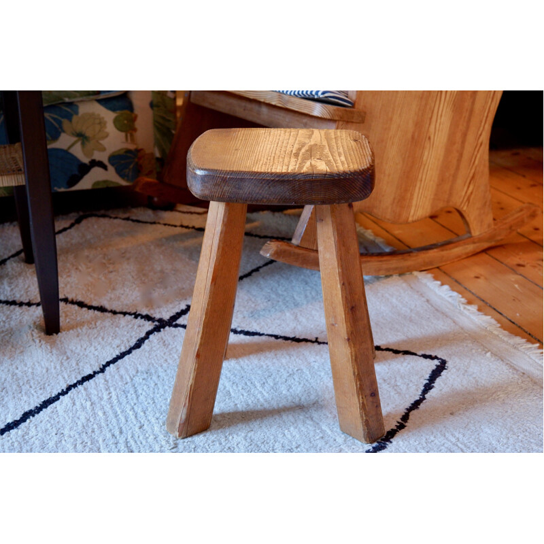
Prompt: Tell me how far into the scene the wooden stool seen at (221, 251) sits, measured from the camera. Answer in feet.
Response: 4.6

Prompt: So how far away from us is the blue striped cushion seen at (323, 96) in this picture (feet)?
Response: 6.0

Prompt: In terms of distance from the camera, does the stool leg seen at (348, 324) exceed the spot at pixel (113, 130)? Yes or no?
Response: no

Prompt: quick q: the dark wooden table leg seen at (39, 205) under 7 feet from the cam? Yes or no?
Response: yes

Prompt: Tell me the distance between the blue striped cushion seen at (323, 96) and the stool leg seen at (348, 324). Answer in feet.
Response: 2.0

Prompt: From the camera's point of view, is the spot at pixel (426, 411) or the spot at pixel (147, 105) farther away?
Response: spot at pixel (147, 105)

